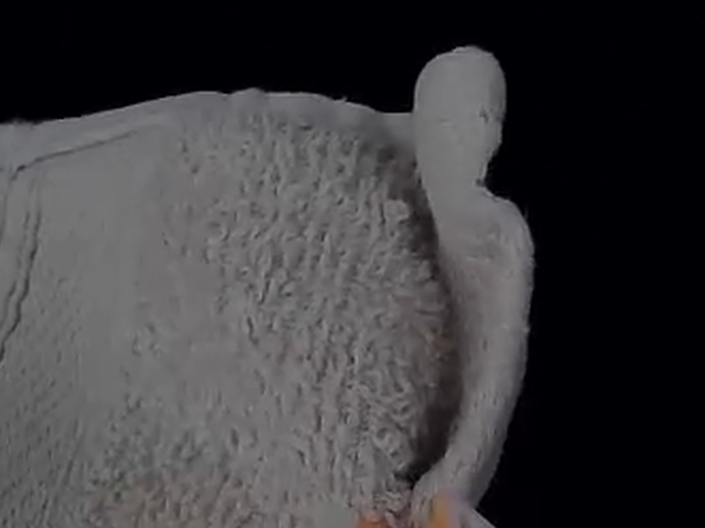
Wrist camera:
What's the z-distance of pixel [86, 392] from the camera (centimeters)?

The depth is 14.9 centimeters.

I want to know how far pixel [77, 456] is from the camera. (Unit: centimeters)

I'd say 14.5 centimeters.

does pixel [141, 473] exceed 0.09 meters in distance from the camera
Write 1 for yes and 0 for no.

1

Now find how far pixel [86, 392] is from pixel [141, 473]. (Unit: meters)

Close to 0.015 meters.

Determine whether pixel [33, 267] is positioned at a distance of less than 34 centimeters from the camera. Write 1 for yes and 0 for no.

1

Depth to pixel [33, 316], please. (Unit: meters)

That's 0.157 meters.

